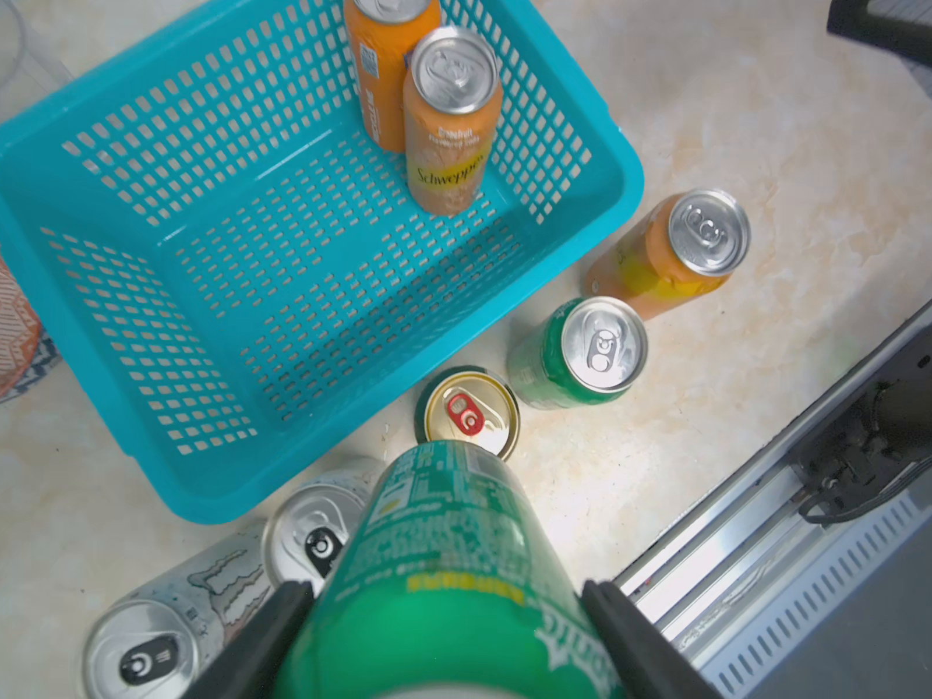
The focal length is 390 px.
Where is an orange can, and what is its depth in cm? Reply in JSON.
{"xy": [680, 253], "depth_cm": 24.1}
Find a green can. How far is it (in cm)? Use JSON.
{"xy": [575, 365], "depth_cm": 23.3}
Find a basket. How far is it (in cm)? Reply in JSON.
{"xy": [249, 289], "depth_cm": 33.3}
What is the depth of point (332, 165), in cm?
34.8
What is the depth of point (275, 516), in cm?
18.4
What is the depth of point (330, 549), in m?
0.184
